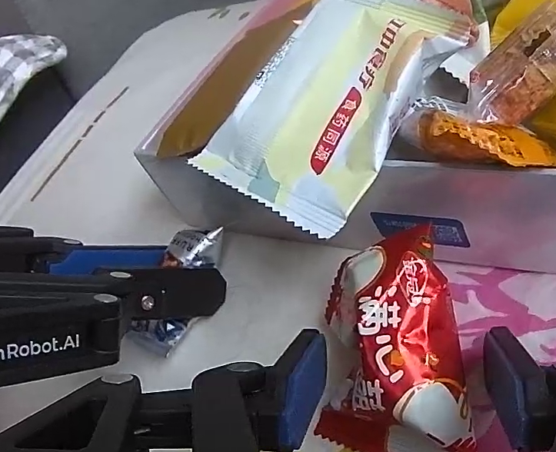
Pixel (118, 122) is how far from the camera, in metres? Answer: 0.376 metres
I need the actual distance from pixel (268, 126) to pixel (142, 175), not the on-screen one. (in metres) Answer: 0.153 metres
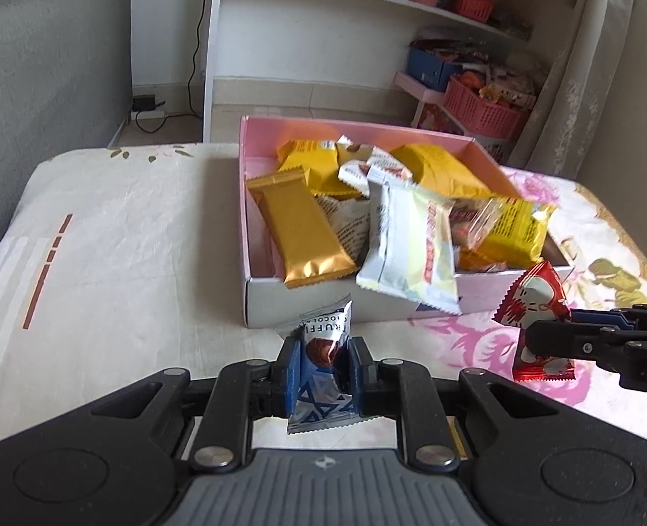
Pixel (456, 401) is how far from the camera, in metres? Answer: 0.090 metres
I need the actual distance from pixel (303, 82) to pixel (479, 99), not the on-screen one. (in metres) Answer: 0.582 metres
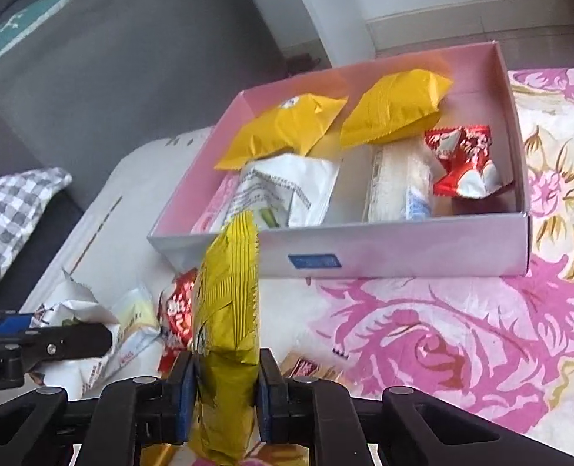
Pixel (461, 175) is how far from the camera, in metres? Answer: 0.249 metres
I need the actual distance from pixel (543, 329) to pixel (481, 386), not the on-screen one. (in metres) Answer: 0.045 metres
